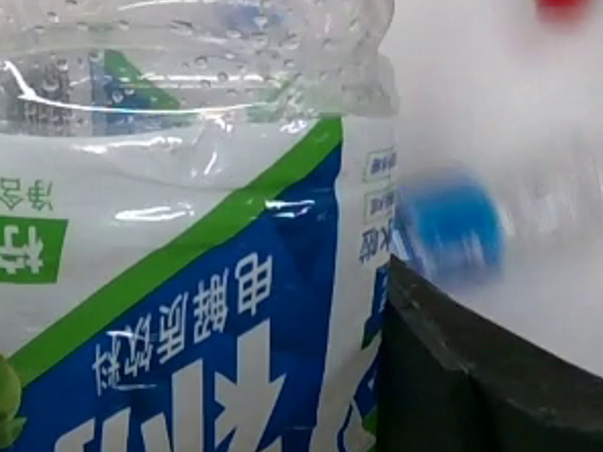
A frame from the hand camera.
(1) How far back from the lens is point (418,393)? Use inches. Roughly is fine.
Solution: About 4 inches.
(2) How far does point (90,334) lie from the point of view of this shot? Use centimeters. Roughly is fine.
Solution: About 9 centimeters.
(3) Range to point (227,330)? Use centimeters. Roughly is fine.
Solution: About 9 centimeters.
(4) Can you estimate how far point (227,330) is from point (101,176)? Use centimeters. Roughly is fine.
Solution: About 2 centimeters.
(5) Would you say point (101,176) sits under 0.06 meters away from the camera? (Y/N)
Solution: N.
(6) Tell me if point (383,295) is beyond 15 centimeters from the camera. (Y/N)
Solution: N.
